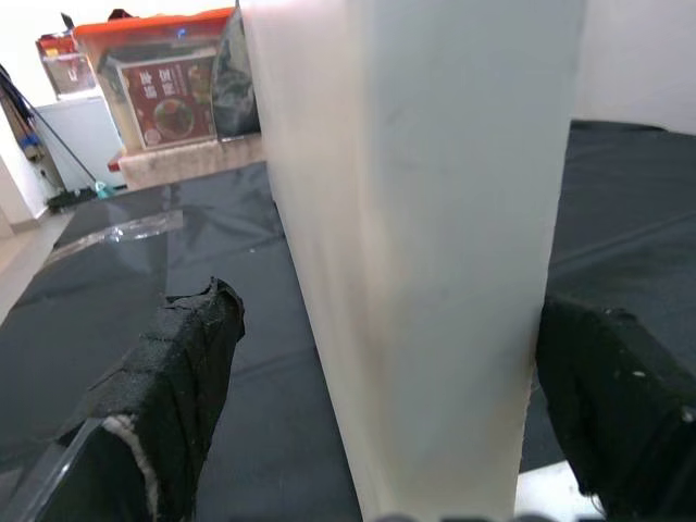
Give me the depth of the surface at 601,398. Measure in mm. ~71 mm
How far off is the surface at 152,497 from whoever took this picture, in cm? ~6.3 cm
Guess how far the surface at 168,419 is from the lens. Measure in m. ~0.065 m
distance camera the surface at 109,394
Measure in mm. ~61 mm
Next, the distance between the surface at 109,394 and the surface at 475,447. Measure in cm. ~7.3 cm
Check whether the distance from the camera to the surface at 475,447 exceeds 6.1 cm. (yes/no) yes
